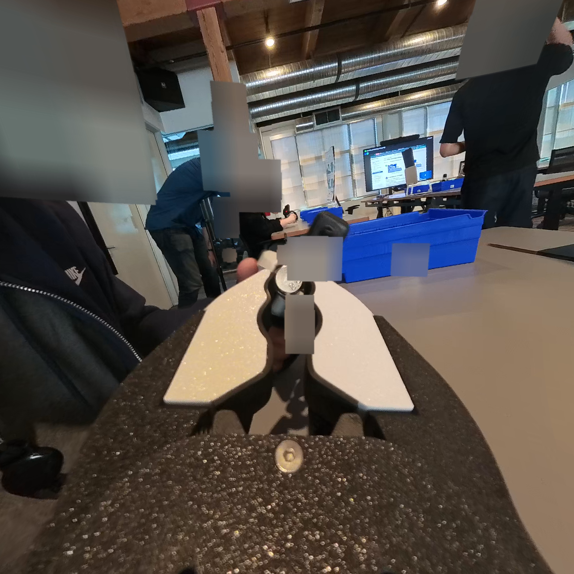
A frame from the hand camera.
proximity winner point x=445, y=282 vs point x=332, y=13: point x=445, y=282
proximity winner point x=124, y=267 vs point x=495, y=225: point x=495, y=225
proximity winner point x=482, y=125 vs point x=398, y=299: point x=398, y=299
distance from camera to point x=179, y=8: 2.2 meters
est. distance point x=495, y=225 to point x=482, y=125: 0.6 meters
